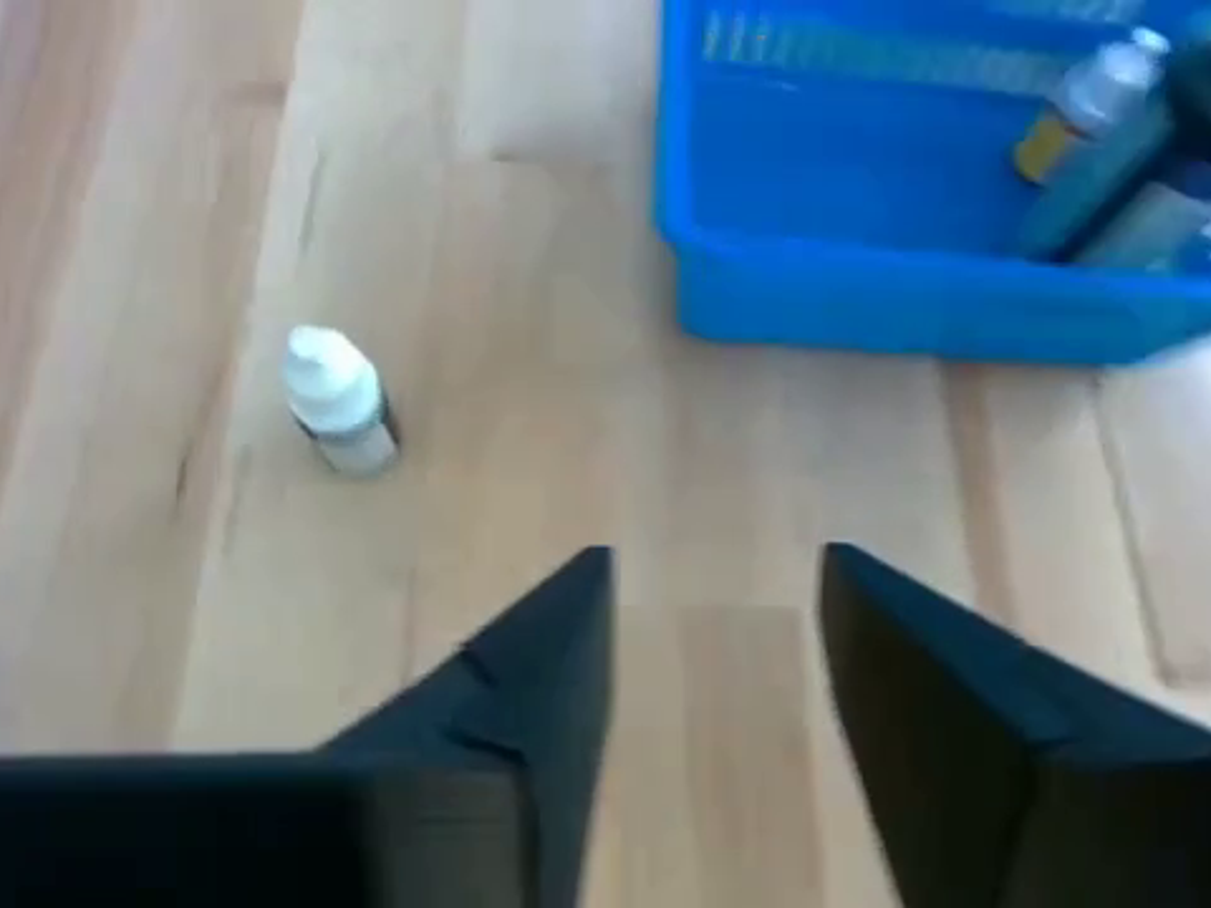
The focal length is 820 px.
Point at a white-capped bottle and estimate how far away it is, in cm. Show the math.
Location: (339, 402)
Edge pixels: (296, 420), (377, 379)
Apparent span = √((377 - 296)² + (420 - 379)²) = 91 px
Real span ≈ 1.8 cm
Depth = focal length × real span / apparent span = 820 × 1.8 / 91 = 16.2 cm
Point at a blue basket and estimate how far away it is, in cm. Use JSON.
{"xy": [848, 104], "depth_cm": 24.5}
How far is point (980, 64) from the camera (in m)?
0.240
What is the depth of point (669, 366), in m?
0.209
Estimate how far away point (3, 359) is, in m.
0.187
